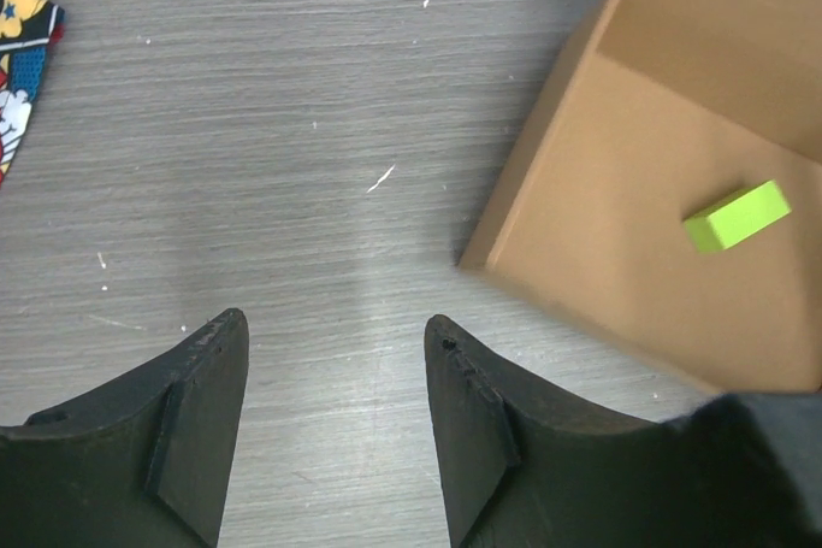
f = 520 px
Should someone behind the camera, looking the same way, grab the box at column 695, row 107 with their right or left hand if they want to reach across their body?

left

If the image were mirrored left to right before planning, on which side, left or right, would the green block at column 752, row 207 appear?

left

